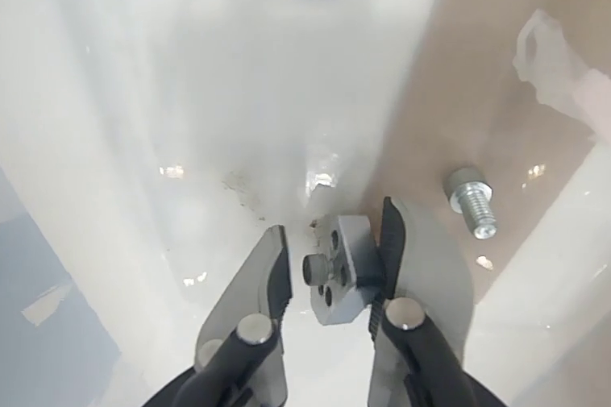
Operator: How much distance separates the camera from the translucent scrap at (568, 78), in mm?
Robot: 100
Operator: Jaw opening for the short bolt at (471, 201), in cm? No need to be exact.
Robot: 1
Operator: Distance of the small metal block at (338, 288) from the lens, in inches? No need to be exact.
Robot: 5
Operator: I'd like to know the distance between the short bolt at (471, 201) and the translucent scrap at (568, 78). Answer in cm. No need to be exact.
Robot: 4
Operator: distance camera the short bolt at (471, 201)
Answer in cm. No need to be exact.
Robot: 11
